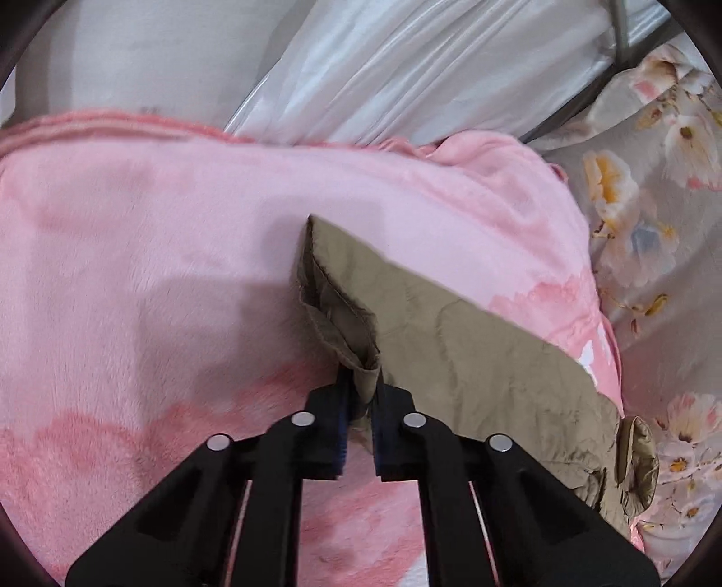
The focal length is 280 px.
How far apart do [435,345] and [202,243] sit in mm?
146

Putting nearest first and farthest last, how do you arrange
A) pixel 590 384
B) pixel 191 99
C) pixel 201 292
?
1. pixel 201 292
2. pixel 191 99
3. pixel 590 384

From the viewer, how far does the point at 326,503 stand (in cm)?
10.2

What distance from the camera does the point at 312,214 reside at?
16.8 cm

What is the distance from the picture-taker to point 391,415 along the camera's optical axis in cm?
8.5

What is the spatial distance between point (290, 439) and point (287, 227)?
126 millimetres

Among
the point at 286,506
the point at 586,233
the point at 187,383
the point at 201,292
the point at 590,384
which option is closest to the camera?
the point at 286,506

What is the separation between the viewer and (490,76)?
0.246 meters

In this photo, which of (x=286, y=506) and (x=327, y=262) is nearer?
(x=286, y=506)

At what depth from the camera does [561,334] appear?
32.5 centimetres

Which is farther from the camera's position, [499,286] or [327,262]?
[499,286]

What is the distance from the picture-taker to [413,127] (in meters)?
0.306

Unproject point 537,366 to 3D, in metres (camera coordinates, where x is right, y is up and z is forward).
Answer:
(0.168, -0.070, 0.218)

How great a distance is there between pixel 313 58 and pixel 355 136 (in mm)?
125

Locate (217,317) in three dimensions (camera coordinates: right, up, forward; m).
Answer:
(-0.068, -0.012, 0.120)

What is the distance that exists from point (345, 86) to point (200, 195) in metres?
0.172

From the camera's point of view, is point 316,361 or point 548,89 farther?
point 548,89

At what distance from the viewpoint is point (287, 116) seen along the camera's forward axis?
8.35 inches

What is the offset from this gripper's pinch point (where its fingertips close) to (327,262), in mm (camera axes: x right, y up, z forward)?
(-18, 52, 24)

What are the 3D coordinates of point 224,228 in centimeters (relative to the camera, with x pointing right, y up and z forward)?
(-7.5, 3.5, 13.7)

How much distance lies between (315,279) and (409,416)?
0.089m

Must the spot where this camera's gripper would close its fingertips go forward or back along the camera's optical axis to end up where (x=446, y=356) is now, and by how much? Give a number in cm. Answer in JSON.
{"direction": "forward", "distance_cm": 3.4}

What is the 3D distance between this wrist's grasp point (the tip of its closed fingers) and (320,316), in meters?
0.030

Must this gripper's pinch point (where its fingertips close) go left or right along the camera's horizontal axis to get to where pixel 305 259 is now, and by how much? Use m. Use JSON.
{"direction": "left", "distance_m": 0.031}

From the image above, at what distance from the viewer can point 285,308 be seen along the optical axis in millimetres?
138

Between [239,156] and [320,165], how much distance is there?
66 mm

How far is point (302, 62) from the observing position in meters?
0.164
